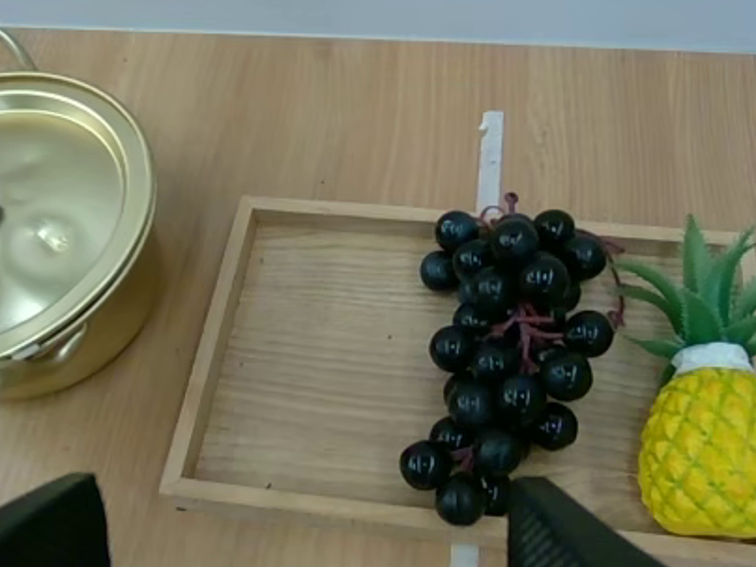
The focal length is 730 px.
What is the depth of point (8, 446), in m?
0.35
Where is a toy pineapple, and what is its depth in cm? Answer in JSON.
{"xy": [717, 470], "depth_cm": 26.2}
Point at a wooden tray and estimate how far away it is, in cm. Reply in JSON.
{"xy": [315, 382], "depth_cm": 34.9}
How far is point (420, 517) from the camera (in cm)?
30.3
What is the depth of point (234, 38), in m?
0.48
